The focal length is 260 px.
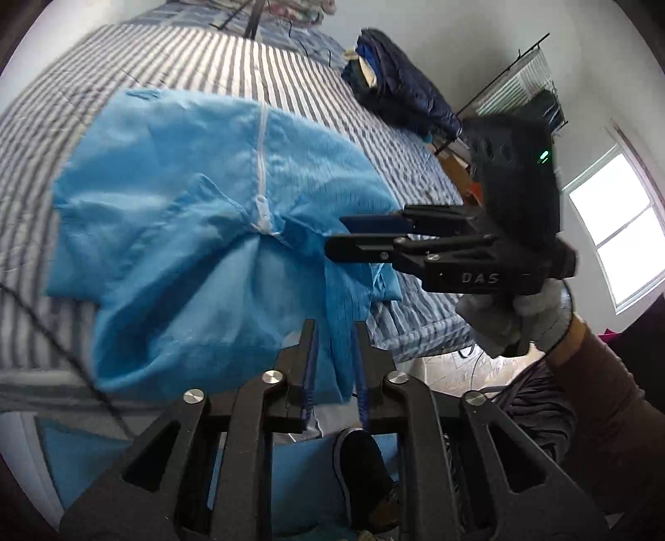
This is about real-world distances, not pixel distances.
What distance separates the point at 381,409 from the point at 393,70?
63.6cm

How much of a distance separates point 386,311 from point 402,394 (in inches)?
7.53

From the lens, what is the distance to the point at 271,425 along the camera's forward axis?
2.59 inches

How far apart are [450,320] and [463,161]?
7.479 feet

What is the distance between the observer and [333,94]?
0.516 metres

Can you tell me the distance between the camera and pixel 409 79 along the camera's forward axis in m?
0.453

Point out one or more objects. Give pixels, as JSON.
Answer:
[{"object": "light blue zip-front garment", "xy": [174, 217]}, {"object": "window", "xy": [614, 232]}, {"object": "striped bed", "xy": [166, 58]}, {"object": "blue cloth", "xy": [342, 333]}, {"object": "shoe", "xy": [361, 465]}]

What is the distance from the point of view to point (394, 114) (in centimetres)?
52.8

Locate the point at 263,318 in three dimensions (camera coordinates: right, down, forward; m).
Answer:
(-0.043, 0.034, 0.154)

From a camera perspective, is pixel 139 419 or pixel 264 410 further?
pixel 139 419

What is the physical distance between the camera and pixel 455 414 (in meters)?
0.060

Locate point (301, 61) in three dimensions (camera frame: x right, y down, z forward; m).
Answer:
(-0.087, -0.561, 0.547)

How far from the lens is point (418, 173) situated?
0.505 metres

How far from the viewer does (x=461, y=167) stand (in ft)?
6.399

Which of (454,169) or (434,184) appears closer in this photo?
(434,184)

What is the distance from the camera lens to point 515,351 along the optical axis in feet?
0.350

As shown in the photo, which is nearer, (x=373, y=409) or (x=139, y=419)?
(x=373, y=409)

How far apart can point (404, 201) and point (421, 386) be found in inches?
14.63
